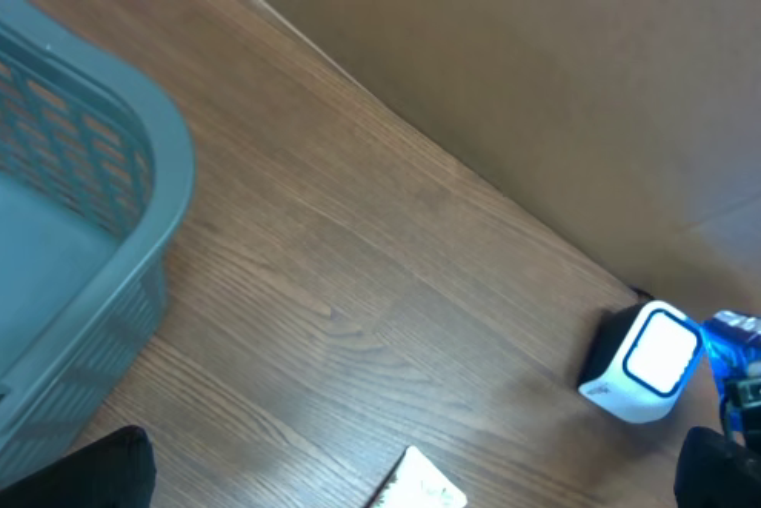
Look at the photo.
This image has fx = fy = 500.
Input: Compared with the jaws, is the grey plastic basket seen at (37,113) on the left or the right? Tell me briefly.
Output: Should be left.
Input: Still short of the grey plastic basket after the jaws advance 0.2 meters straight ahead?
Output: Yes
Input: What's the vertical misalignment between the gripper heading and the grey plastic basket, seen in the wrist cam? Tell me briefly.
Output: A correction of 0.029 meters up.
